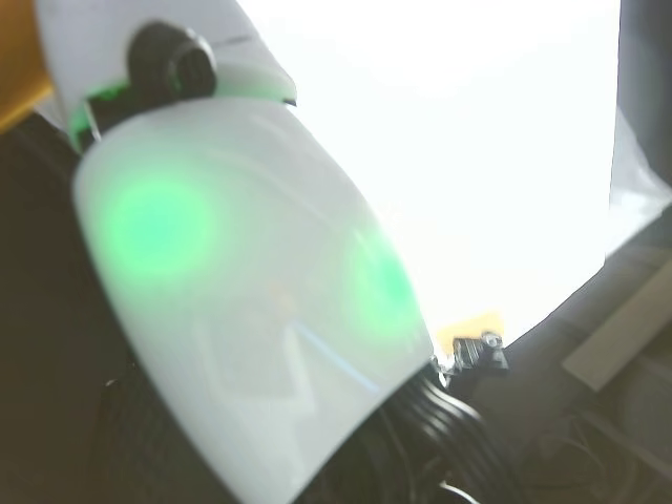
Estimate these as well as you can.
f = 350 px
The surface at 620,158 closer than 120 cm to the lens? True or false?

true

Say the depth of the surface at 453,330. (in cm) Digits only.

33.6

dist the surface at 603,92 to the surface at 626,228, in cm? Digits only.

26.7

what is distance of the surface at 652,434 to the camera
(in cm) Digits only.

160.6

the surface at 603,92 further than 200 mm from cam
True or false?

true

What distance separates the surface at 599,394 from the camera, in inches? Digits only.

68.5

